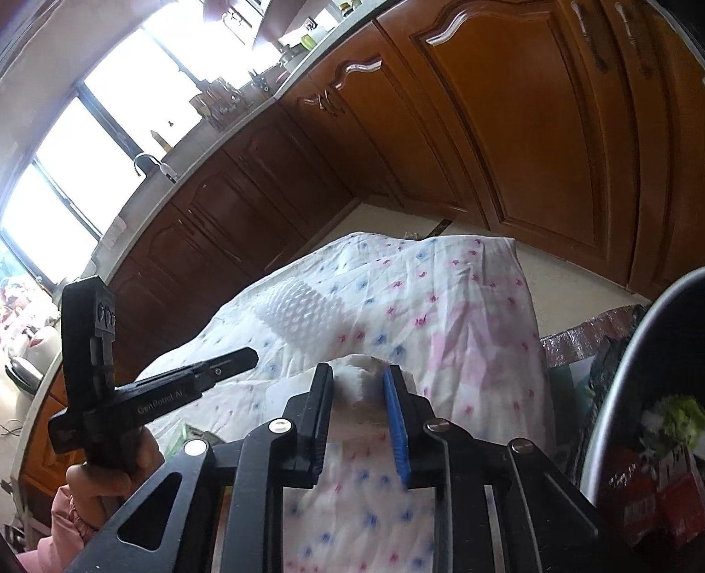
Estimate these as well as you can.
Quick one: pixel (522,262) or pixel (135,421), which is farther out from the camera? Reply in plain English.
The farther one is pixel (522,262).
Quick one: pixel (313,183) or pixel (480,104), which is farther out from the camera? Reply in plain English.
The farther one is pixel (313,183).
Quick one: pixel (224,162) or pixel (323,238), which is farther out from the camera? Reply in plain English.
The farther one is pixel (323,238).
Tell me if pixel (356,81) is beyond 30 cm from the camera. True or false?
true
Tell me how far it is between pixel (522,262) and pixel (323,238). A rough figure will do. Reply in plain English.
I get 104 cm.
